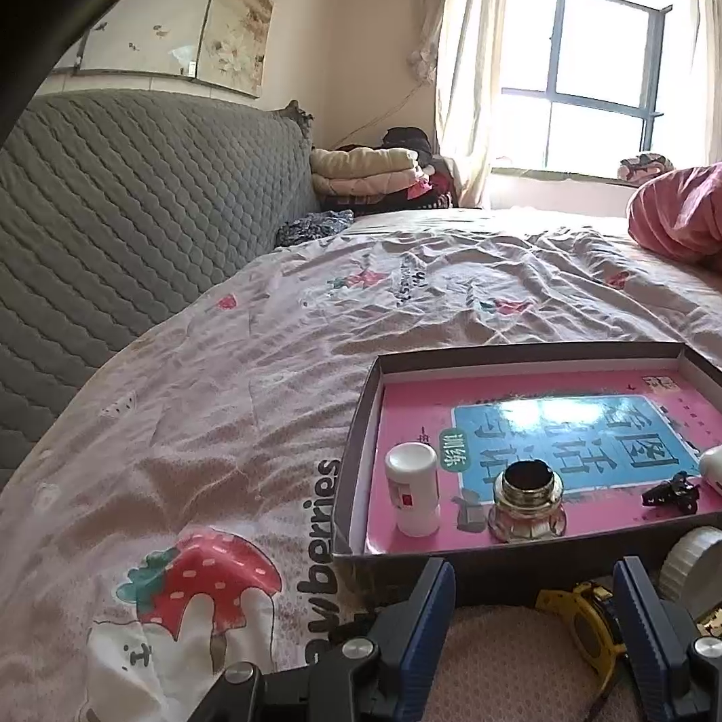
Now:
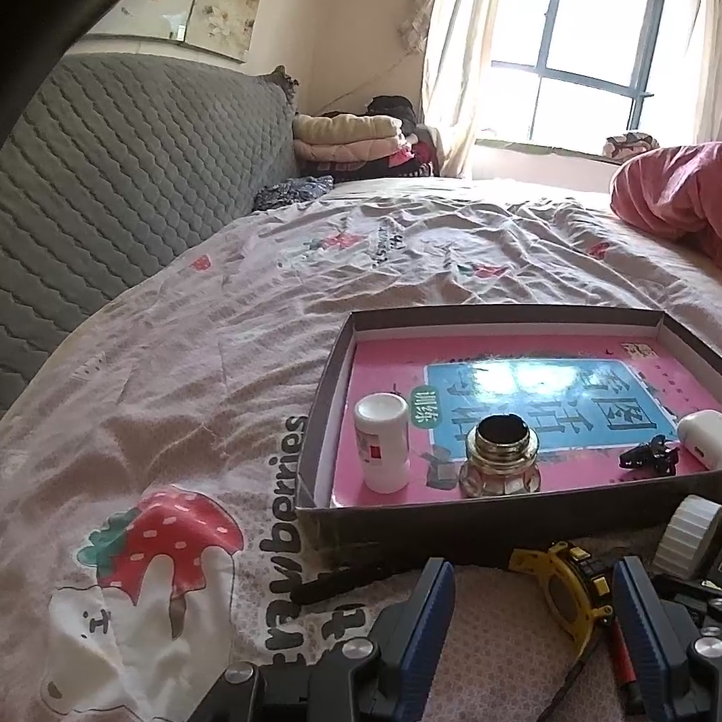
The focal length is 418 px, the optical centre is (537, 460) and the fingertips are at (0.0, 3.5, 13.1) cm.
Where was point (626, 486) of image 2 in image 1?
[649, 526]
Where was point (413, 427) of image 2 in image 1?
[443, 472]
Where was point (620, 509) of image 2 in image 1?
[642, 549]
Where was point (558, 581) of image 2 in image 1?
[582, 619]
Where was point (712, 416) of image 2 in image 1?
out of view
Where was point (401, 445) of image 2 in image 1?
[431, 492]
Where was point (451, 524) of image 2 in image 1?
[481, 568]
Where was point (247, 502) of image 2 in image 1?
[283, 545]
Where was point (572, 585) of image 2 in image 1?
[595, 623]
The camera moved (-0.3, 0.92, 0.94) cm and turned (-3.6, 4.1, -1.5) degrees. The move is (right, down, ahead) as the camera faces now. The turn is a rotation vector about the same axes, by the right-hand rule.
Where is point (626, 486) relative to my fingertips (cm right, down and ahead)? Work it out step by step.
Match in image 1: (649, 526)
Lens distortion: too large to triangulate
Estimated depth: about 18.8 cm
Right of the camera = (x - centre x) * depth / focal length = (626 - 537) * 18.8 / 418 = 4.0 cm
Down from the camera = (y - centre y) * depth / focal length = (486 - 460) * 18.8 / 418 = 1.2 cm
From the fingertips = (right, down, depth) - fingertips = (4.0, 1.2, 18.8) - (0.0, 3.5, 13.1) = (4.0, -2.3, 5.7) cm
Between the fingers? no
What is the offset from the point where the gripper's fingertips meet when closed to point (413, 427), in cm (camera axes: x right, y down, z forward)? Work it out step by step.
Match in image 1: (443, 472)
Lens distortion: small
Corrected for the turn = (443, 472) rotated by (3.6, -4.1, 1.5) degrees = (411, 443)
Shift in y = 443 - 427 = 16 px
Pixels from centre = 443 - 460 = -17 px
Depth = (focal length * move down - pixels from centre * move ahead) / shift = (418 * 0.92 - (-17) * 0.94) / 16 = (384.56 - (-15.98)) / 16 = 400.54 / 16 = 25.0 cm
Right of the camera: about -7.7 cm
Down from the camera: about -2.1 cm
From the fingertips = (right, down, depth) - fingertips = (-7.7, -2.1, 25.0) - (0.0, 3.5, 13.1) = (-7.7, -5.6, 11.9) cm
Between the fingers? no
